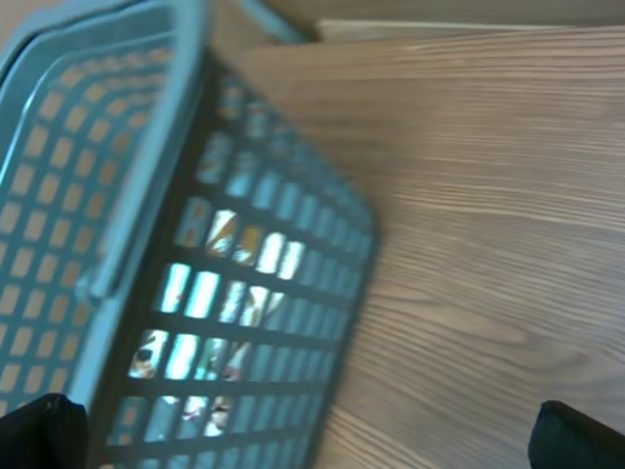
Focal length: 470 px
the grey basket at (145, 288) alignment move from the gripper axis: 7.4 cm to the left, then 3.6 cm down.
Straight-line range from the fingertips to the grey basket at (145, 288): 14.5 cm.
